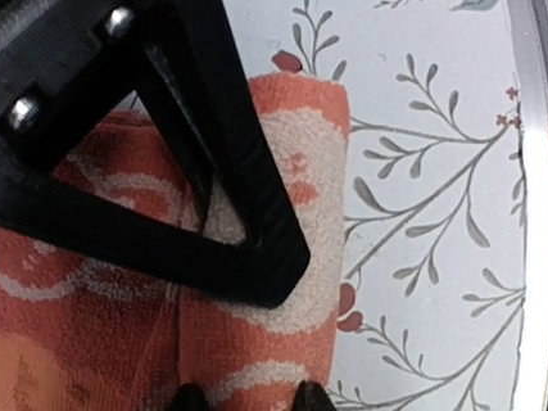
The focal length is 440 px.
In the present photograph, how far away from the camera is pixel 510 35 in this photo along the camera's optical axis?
0.126m

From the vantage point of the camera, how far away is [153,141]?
0.398 ft

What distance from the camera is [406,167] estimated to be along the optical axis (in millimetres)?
124

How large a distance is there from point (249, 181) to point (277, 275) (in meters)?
0.020

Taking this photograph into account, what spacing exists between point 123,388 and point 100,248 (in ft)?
0.203

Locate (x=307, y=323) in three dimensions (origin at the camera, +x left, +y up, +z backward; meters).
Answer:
(-0.007, -0.025, -0.093)

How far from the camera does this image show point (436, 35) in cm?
13.1

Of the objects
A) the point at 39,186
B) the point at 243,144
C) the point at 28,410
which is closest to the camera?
the point at 39,186

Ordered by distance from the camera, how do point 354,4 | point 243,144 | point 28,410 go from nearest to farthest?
point 243,144 < point 28,410 < point 354,4

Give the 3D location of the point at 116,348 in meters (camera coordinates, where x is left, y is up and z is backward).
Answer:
(0.044, -0.041, -0.114)

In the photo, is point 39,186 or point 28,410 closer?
point 39,186

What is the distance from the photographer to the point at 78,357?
11.5cm

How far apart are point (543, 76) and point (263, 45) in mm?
96

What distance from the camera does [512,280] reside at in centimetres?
11.2

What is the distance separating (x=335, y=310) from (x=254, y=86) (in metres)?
0.057

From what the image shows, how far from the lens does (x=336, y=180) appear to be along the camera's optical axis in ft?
0.350

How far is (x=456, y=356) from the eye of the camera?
4.36 inches

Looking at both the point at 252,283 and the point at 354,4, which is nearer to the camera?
the point at 252,283

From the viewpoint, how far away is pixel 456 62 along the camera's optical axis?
12.8cm

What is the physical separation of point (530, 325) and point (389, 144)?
6.8 cm

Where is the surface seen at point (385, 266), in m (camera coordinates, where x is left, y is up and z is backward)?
(-0.031, -0.017, -0.119)

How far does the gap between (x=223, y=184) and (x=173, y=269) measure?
0.067 ft

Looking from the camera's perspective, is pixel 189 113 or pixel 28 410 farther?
pixel 28 410
